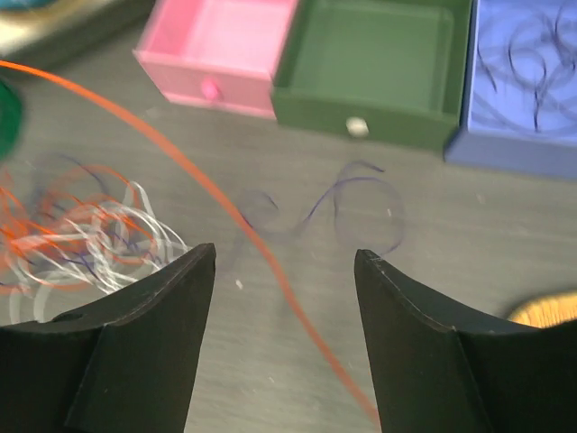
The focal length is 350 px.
In the left-right direction, the blue box at pixel x=519, y=104 is displaced from the claw by 25.5 centimeters right.
The TCP must translate sideways to align with the pink box at pixel x=209, y=53, by 10.2 centimeters left.
The horizontal offset in the image from the tool tip to the green box at pixel x=380, y=62 is 11.0 centimeters right.
Counting only the direction the gripper points, the pink box at pixel x=209, y=53 is ahead of the jaw tips by 36.4 centimeters.
